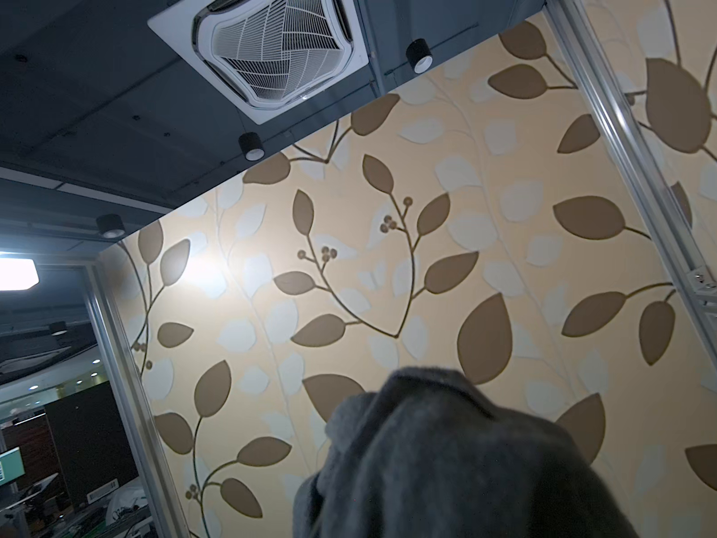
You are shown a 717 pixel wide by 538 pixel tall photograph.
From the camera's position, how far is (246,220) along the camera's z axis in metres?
0.674

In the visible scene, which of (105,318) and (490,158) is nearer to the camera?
(490,158)

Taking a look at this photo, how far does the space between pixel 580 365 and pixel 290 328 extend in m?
0.563

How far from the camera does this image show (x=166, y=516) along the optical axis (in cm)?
67.7

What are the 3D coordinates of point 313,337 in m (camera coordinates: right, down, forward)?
(-0.090, 0.133, 0.638)

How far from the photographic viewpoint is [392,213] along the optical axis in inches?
23.95

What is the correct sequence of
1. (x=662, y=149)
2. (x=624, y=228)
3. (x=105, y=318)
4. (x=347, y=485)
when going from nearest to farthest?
(x=347, y=485)
(x=662, y=149)
(x=624, y=228)
(x=105, y=318)

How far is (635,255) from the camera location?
0.511 m

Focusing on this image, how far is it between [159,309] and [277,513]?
486mm

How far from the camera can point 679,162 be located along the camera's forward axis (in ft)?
1.400

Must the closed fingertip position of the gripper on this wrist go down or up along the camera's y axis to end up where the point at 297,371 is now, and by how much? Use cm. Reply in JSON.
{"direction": "down", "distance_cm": 15.2}

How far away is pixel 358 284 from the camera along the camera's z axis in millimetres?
621

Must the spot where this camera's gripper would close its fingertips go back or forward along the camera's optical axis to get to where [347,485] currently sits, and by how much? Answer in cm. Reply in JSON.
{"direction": "back", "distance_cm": 2.8}

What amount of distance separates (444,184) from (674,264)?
0.415 m

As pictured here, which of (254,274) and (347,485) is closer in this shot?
(347,485)

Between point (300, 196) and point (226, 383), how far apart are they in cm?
41.1

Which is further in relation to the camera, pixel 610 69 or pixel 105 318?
pixel 105 318

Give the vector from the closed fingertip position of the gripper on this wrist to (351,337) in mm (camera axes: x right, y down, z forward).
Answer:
(-18, 82, 526)

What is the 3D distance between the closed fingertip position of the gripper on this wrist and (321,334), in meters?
0.551

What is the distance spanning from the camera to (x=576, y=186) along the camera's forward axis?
535mm

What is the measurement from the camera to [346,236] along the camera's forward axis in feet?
2.058

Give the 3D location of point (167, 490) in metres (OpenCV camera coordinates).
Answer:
(-0.410, 0.448, 0.692)

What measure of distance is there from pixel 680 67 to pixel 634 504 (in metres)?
0.656

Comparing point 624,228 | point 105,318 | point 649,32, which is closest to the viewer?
point 649,32

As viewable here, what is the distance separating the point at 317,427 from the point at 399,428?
1.993ft

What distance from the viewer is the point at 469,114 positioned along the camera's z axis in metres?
0.578

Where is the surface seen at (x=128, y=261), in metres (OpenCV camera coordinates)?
(-0.534, -0.018, 0.740)
